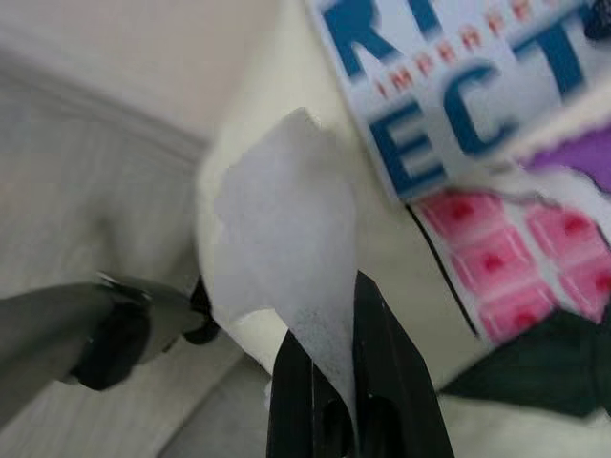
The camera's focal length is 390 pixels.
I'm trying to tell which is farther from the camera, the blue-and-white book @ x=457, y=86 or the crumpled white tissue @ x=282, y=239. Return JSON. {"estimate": "blue-and-white book"}
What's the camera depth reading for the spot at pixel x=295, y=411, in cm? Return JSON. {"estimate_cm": 6}
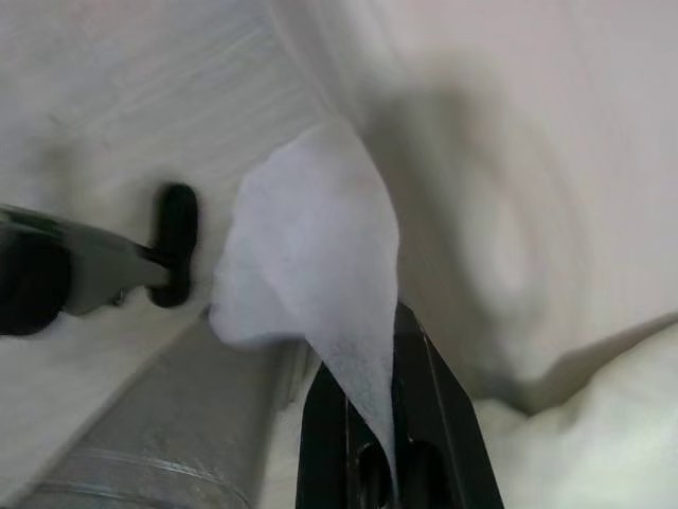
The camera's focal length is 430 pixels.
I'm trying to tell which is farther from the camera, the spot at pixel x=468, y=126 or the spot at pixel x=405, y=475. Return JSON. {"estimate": "spot at pixel x=468, y=126"}
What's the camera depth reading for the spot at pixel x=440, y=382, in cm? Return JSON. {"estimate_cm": 7}
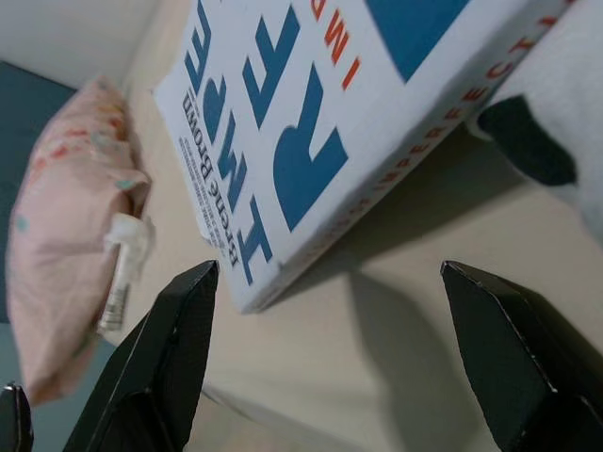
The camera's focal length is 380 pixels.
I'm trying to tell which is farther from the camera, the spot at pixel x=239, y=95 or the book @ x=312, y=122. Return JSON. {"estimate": "spot at pixel x=239, y=95"}
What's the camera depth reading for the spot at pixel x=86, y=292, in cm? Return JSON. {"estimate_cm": 49}
